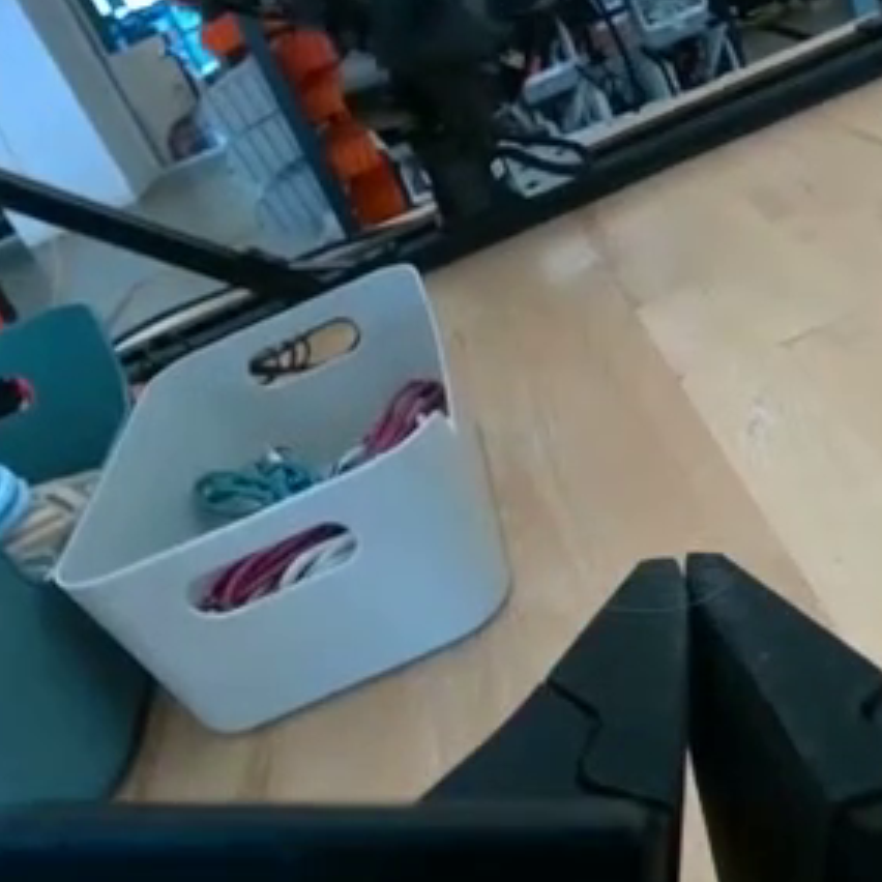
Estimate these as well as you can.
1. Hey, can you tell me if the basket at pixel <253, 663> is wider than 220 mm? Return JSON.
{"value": false}
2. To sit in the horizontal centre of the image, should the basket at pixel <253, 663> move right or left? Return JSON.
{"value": "right"}
